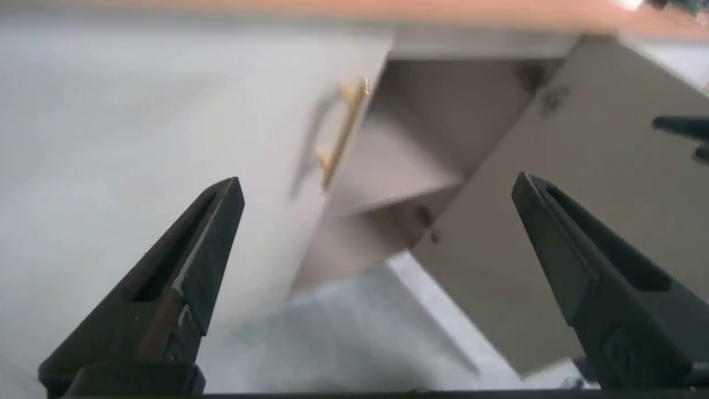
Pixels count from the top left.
Pick the farther one: the surface at column 516, row 333 or the surface at column 515, row 140.
The surface at column 516, row 333
Is it the surface at column 268, row 254 or the surface at column 298, row 58 that's closer to the camera?
The surface at column 298, row 58
What's the z-distance of the surface at column 407, row 160 from the camera?
74.2cm
Is the surface at column 443, row 375 nearer to the camera than the surface at column 621, row 52, or the other way round?
The surface at column 621, row 52
how far apart the surface at column 298, row 58 and the surface at column 516, row 333
78.7cm
Checking: how far is the surface at column 621, row 52 from the surface at column 268, row 254?
57.5cm
